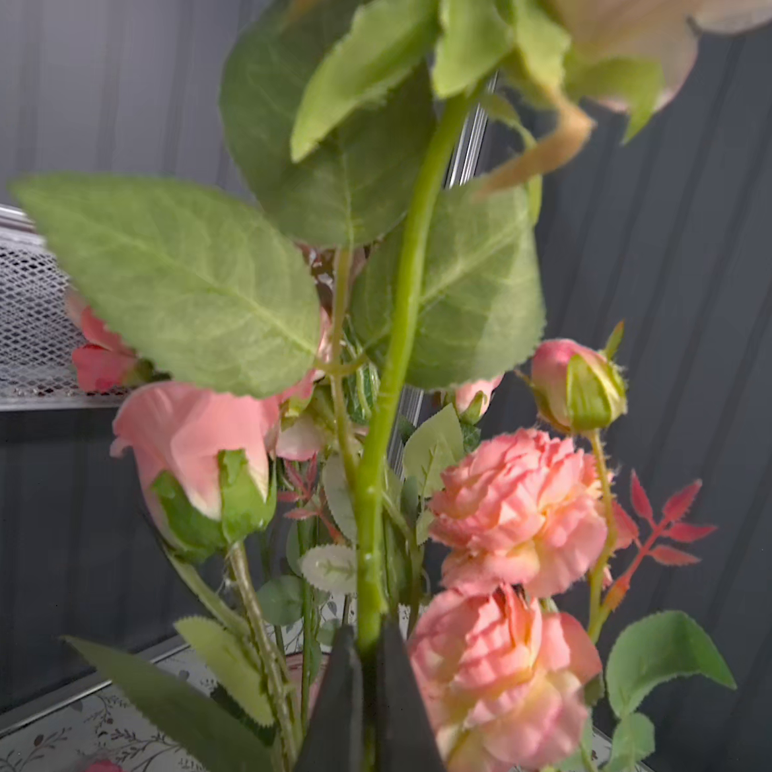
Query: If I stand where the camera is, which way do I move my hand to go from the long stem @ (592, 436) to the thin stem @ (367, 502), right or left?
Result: left
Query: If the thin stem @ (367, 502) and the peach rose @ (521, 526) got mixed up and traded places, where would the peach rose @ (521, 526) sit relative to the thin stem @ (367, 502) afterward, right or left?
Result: left
